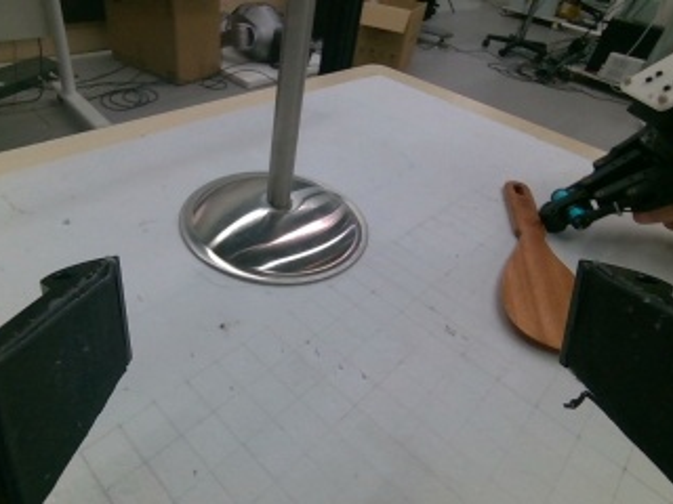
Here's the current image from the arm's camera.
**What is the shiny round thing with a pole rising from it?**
It is the metal base of a stand or post.

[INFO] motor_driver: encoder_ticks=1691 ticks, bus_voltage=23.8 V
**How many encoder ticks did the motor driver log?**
1691 ticks

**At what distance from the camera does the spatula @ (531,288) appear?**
13.4 inches.

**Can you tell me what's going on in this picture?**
A robot gripper's dark jaws frame a white-topped table holding a metal stand with a round base and a wooden paddle-shaped utensil, with another robotic gripper at the right and a cluttered room behind.

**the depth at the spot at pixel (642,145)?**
15.5 inches.

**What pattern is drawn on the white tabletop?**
A faint grid of lines

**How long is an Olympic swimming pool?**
An Olympic swimming pool is 50 metres long.

